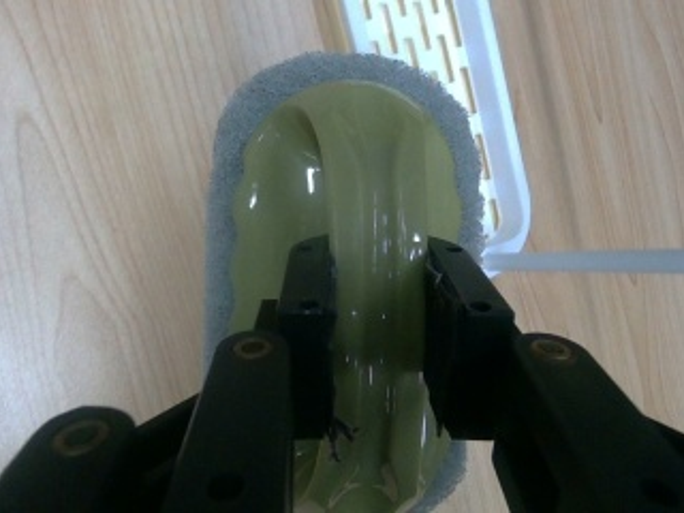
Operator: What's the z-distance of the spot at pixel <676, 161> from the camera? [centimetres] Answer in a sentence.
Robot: As far as I can tell, the spot at pixel <676, 161> is 30.0 centimetres from the camera.
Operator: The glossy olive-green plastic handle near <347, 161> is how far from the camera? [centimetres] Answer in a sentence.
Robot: The glossy olive-green plastic handle near <347, 161> appears at a camera distance of 9.6 centimetres.
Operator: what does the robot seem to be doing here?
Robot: gripping a scrub brush
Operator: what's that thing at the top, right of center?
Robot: it's a white plastic basket or tray with rows of slots in it.
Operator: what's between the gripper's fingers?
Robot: a green plastic handle
